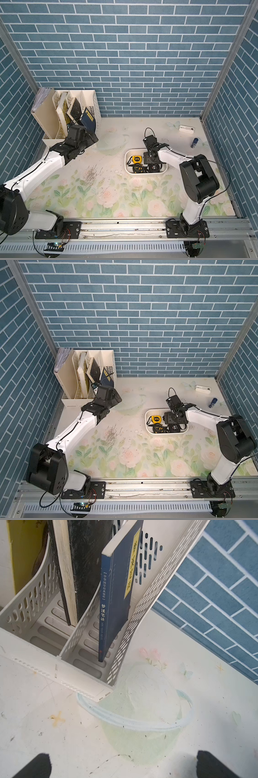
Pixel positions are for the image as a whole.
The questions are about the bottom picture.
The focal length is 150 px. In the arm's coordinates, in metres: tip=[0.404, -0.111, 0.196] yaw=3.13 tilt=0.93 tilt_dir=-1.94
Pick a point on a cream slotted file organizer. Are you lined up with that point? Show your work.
Cream slotted file organizer: at (41, 605)
Going straight down, the gripper lands at: (74, 741)
Error right in the picture: about -0.085 m
Error up in the picture: about 0.209 m
Picture right, in the arm's axes = (cos(yaw), sin(yaw)) = (cos(3.13), sin(3.13)) = (-1.000, 0.012)
Picture up, in the arm's axes = (-sin(yaw), cos(yaw)) = (-0.012, -1.000)
Move = error right * picture right + error up * picture up = -0.085 * (-1.000, 0.012) + 0.209 * (-0.012, -1.000) = (0.082, -0.210) m
Goal = tip + move = (0.404, -0.111) + (0.082, -0.210) = (0.486, -0.321) m
Distance to move = sqrt(0.082^2 + (-0.210)^2) = 0.225 m
Lined up (within 0.02 m)? 0.225 >= 0.02, so no
